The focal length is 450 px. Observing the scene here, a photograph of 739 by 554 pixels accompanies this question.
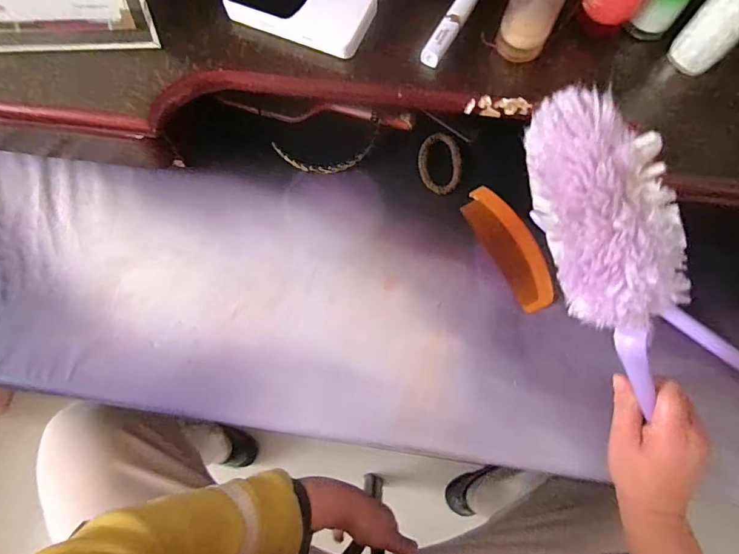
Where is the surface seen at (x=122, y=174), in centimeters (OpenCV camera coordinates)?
(-29.4, -12.2, 52.6)

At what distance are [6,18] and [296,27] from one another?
0.911 ft

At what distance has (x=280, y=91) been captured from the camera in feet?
1.440

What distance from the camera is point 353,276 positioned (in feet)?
1.568

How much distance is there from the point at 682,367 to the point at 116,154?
0.660 m

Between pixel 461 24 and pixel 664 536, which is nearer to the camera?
pixel 664 536

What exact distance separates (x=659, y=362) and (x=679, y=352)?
2.1 cm

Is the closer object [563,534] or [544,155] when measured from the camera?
[544,155]

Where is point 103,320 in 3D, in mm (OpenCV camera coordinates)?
(-284, 47, 471)

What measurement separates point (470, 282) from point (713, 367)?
250 millimetres

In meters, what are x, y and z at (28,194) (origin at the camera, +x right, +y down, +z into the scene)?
(-0.401, -0.097, 0.516)

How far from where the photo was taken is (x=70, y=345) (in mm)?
466

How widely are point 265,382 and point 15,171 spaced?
0.398 meters

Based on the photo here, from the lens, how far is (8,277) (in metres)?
0.486

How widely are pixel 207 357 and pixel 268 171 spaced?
22.0cm

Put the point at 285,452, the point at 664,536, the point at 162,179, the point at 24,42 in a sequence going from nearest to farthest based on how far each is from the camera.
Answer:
the point at 664,536
the point at 24,42
the point at 162,179
the point at 285,452

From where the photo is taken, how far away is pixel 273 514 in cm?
40.7

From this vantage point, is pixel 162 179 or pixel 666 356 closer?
pixel 666 356

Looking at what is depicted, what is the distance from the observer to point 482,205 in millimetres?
494

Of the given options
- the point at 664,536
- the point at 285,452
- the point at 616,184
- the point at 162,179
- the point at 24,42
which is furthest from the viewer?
the point at 285,452

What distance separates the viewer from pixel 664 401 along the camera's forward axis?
38.2 cm

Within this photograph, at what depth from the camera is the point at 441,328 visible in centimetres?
46.7

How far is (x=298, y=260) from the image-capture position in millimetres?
484
